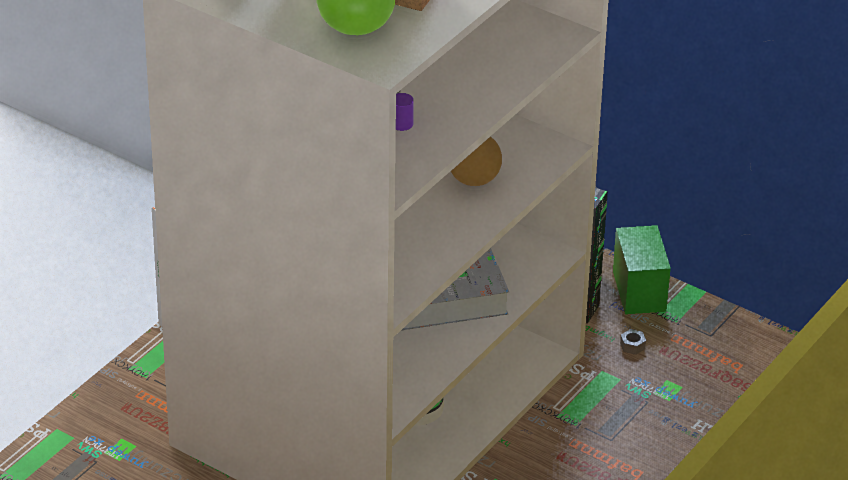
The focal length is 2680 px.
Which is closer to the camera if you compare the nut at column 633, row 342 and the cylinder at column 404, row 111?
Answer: The cylinder
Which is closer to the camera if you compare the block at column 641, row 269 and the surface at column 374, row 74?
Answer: The surface at column 374, row 74
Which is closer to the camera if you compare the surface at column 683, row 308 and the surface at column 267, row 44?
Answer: The surface at column 267, row 44
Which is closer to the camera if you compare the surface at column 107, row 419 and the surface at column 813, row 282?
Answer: The surface at column 107, row 419
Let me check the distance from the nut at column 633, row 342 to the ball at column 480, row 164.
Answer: 0.39 metres
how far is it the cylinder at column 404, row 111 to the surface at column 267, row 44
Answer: 0.18 metres
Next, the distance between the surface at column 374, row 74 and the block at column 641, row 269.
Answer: 0.71 metres
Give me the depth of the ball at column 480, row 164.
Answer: 2.75 metres
